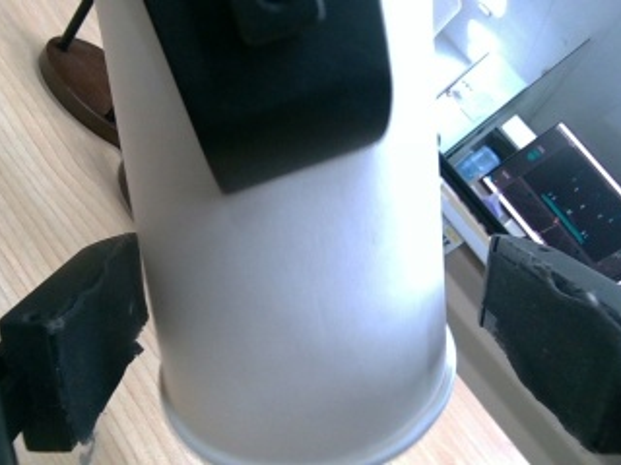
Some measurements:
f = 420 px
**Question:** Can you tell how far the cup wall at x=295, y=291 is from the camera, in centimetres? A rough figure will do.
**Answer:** 6 centimetres

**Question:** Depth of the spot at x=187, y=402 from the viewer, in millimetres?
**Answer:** 77 millimetres

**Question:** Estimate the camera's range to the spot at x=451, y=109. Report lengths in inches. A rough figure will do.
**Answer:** 181 inches

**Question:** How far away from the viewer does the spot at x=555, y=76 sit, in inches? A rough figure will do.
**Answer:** 162 inches

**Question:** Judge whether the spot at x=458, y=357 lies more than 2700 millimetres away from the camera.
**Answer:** No

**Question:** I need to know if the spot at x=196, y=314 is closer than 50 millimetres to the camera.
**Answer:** No

